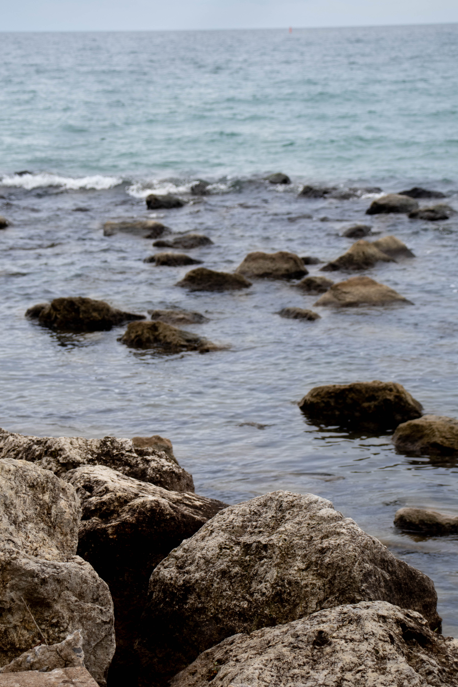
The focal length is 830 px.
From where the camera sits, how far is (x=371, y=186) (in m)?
28.8

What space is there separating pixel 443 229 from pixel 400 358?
10.6m

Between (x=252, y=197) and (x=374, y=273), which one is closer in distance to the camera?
(x=374, y=273)

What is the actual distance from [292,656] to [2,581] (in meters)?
1.36

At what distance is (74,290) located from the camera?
51.6 feet

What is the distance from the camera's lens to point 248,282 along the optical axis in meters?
16.1

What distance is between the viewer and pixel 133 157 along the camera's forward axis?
36.0 m

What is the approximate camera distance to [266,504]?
4935 mm

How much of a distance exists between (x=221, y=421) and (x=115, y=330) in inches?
165

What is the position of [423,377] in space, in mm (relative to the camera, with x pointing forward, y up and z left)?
(10909, -440, -2537)

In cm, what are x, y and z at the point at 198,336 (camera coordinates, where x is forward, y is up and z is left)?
(1249, 10, 46)

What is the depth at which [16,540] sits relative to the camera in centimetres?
397

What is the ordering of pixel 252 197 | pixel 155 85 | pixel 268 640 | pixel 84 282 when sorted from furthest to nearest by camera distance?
pixel 155 85
pixel 252 197
pixel 84 282
pixel 268 640

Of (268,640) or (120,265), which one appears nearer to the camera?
(268,640)

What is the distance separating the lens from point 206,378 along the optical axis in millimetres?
10958

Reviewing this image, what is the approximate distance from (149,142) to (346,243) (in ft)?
72.2

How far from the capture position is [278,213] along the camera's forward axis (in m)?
24.1

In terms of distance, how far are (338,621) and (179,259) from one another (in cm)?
1439

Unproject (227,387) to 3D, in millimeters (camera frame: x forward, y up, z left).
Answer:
(10609, -565, 24)

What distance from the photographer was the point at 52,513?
14.0 feet

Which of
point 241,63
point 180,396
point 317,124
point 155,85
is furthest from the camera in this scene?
point 241,63

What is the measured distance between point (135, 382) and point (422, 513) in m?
4.84

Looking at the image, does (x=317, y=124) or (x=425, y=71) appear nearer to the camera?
(x=317, y=124)
